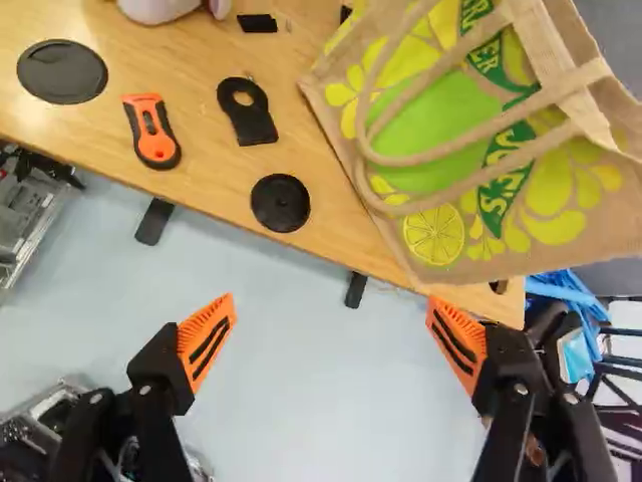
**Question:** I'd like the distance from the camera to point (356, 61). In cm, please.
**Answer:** 36.8

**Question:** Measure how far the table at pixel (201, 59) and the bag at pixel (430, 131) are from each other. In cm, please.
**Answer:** 35.3

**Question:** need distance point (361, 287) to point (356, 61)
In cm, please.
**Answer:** 93.3

